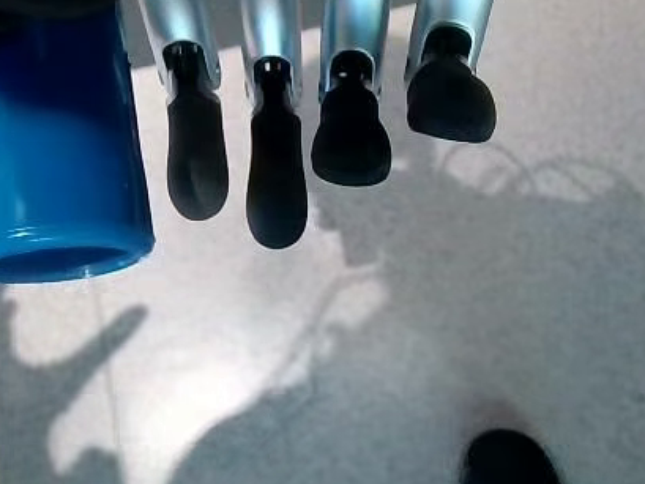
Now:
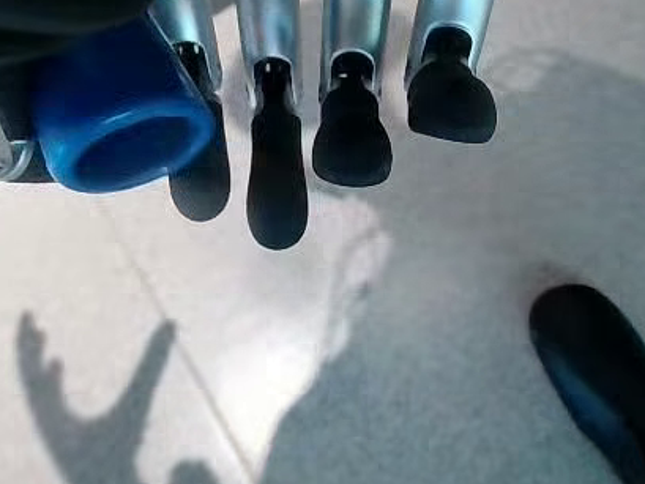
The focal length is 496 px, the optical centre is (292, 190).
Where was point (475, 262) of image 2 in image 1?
[430, 374]
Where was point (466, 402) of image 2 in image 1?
out of view
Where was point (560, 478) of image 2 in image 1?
out of view
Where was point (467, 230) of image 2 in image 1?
[432, 339]
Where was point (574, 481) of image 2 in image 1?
out of view
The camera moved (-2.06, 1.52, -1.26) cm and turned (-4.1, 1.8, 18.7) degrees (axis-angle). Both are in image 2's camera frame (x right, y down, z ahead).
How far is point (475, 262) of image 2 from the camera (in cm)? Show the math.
Match in image 1: (430, 374)
Lens distortion: small
With the camera's turn undone = (430, 374) rotated by (4.1, -1.8, -18.7) degrees = (455, 284)
Shift in y = 284 − 262 = 22 px
Pixels from centre = 284 − 190 = 94 px
Depth = (focal length × move down − pixels from centre × move ahead) ÷ shift = (496 × 1.52 − 94 × (-1.26)) ÷ 22 = (753.92 − (-118.44)) ÷ 22 = 872.36 ÷ 22 = 39.7 cm
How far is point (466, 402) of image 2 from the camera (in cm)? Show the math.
Match in image 1: out of view, so can't triangulate
Estimated depth ≈ 38.8 cm
